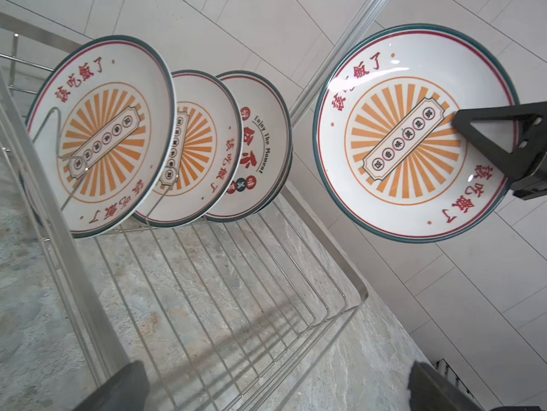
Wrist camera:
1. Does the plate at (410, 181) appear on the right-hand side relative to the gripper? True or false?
True
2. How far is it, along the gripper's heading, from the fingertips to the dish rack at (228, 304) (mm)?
213 mm
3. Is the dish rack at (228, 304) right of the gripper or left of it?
Left
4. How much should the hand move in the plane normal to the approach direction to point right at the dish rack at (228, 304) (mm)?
Left: 59 mm / down: 165 mm
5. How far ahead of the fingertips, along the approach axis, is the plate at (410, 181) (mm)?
210 mm
